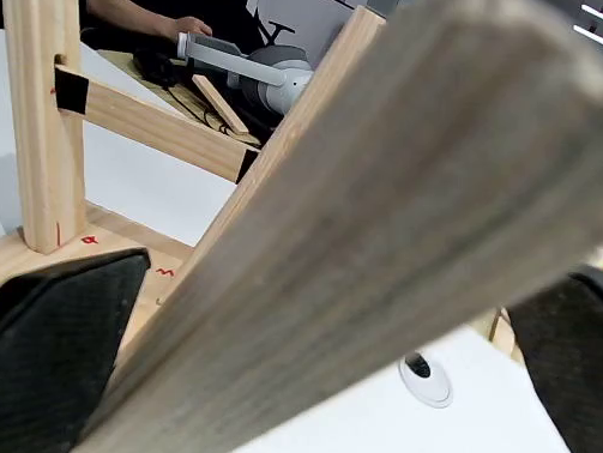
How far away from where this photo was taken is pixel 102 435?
0.276 ft

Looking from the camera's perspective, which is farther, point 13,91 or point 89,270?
point 13,91

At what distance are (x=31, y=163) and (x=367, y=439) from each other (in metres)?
0.280

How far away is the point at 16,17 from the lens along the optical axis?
194 mm

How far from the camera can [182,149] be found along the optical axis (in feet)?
0.744

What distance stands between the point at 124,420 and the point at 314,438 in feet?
0.610

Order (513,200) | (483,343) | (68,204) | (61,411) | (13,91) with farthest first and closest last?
(483,343) > (68,204) > (13,91) > (61,411) > (513,200)

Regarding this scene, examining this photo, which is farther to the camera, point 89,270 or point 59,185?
point 59,185

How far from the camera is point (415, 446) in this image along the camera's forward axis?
0.252 meters

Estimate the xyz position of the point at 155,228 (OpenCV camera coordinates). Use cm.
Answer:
(-13.5, 0.2, 34.4)

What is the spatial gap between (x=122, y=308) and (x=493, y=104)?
0.081 meters

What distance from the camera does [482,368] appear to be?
0.337 meters

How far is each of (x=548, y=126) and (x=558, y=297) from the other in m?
0.043

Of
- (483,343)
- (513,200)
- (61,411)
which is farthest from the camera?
(483,343)

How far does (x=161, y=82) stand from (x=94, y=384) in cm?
68.9

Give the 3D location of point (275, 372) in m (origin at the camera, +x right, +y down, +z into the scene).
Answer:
(-0.005, 0.026, 0.064)

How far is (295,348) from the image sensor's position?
6.0 centimetres

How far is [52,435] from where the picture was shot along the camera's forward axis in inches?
2.55

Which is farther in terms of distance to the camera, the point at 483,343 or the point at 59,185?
the point at 483,343

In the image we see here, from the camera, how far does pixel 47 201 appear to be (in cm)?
24.5

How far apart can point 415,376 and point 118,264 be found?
28.6 cm

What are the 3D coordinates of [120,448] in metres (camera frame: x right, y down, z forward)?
(-0.042, 0.051, 0.084)

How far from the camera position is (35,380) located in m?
0.059
